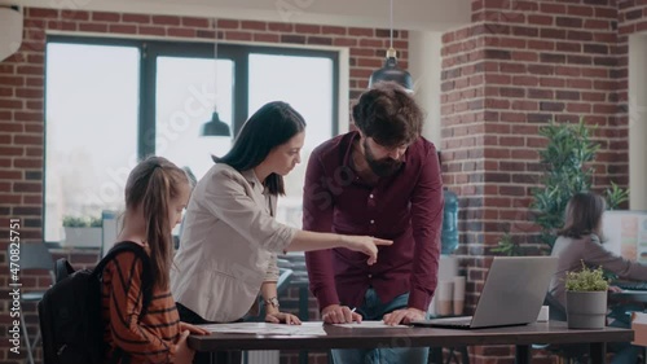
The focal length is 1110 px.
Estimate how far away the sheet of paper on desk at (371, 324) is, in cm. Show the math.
Opposite edges: (333, 325), (407, 325)
Real size ≈ 21.5 cm
Apparent size = 407 - 333 = 74 px
Distance = focal length * real size / apparent size = 1110 * 21.5 / 74 = 322.5 cm
